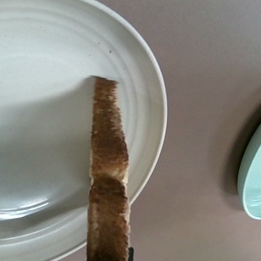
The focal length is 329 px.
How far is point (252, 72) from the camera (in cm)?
32.3
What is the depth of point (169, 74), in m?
0.267
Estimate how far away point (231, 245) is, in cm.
49.2
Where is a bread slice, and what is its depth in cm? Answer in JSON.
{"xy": [109, 190], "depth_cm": 12.6}
